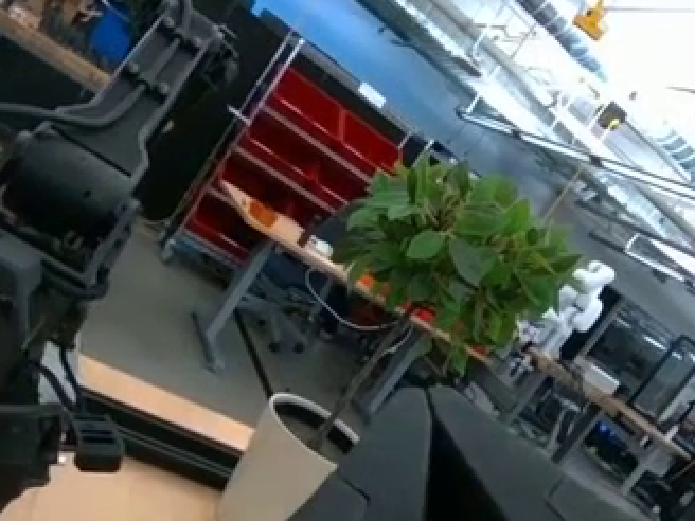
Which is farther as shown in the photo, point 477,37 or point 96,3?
point 477,37

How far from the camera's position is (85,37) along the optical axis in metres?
2.89

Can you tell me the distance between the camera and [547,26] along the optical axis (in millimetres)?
4980

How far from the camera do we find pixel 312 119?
3848 mm

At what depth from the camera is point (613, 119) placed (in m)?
5.29

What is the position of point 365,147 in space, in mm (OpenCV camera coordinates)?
(102, -630, 3887)

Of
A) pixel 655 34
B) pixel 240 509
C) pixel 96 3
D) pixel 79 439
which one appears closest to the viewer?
pixel 79 439

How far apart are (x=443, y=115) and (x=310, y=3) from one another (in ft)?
4.20

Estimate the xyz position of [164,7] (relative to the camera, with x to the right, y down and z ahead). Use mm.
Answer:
(-124, -170, 473)

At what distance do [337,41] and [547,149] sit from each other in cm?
180.8

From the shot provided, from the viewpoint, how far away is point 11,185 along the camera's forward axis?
1.184ft

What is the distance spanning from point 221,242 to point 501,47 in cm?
268.8

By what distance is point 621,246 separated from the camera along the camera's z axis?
17.785 ft

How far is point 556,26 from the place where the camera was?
16.178 ft

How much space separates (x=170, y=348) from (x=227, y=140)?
124.3 cm

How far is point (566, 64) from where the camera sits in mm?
5187

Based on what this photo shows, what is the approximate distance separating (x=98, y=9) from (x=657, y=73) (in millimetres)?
4092

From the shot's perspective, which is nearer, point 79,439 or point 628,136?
point 79,439

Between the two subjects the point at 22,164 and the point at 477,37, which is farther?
the point at 477,37

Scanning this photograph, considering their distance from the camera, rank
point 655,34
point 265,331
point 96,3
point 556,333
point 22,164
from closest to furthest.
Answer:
1. point 22,164
2. point 96,3
3. point 556,333
4. point 265,331
5. point 655,34

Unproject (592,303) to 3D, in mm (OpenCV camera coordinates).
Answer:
(1213, 218, 3378)

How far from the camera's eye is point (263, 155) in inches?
149.61

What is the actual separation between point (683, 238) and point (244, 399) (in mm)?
3847
